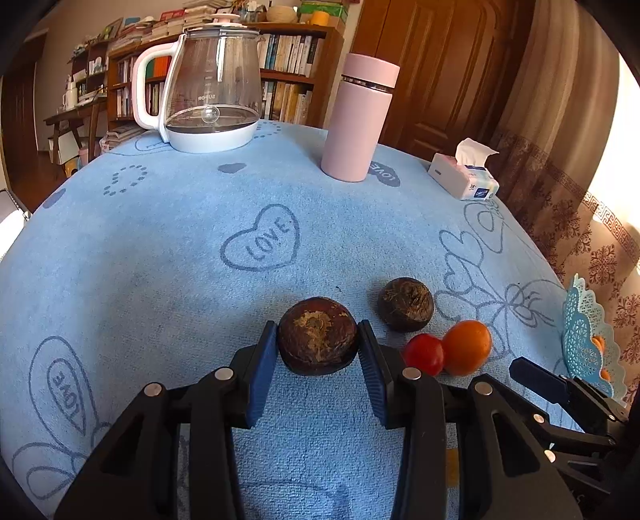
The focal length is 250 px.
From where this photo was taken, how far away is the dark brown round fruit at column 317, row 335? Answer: Roughly 10.7 centimeters.
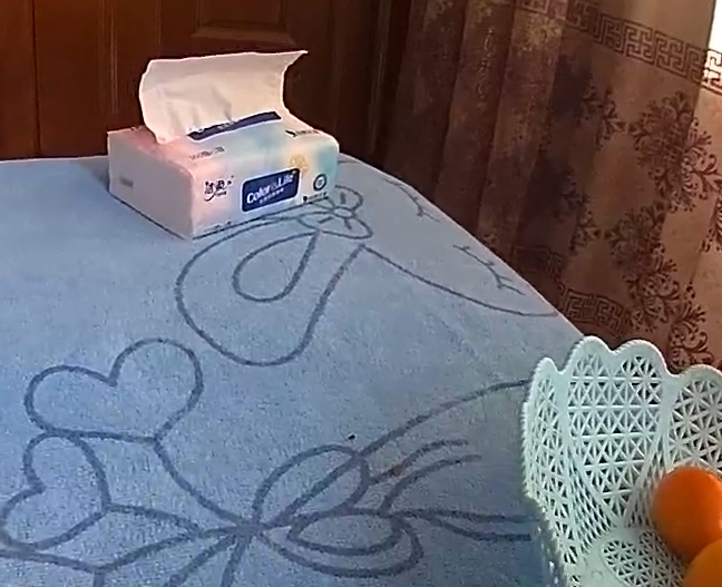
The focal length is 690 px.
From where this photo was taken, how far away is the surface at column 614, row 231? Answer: Roughly 93.4 centimeters.
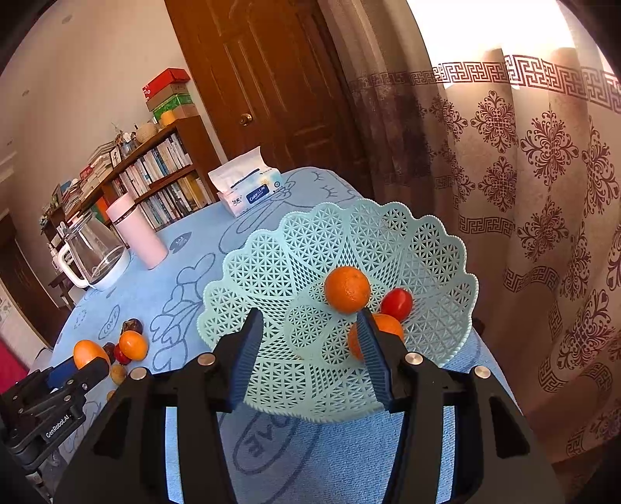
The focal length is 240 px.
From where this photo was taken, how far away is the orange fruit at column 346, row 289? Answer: Roughly 17.9 centimeters.
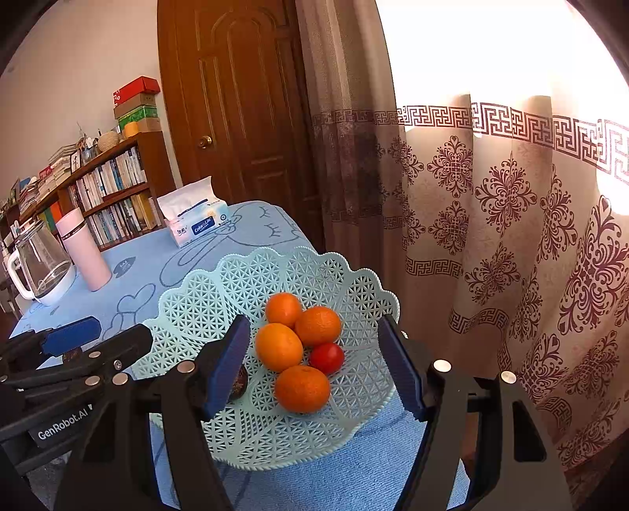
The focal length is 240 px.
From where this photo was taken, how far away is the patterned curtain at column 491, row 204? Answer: Roughly 29.0 centimeters.
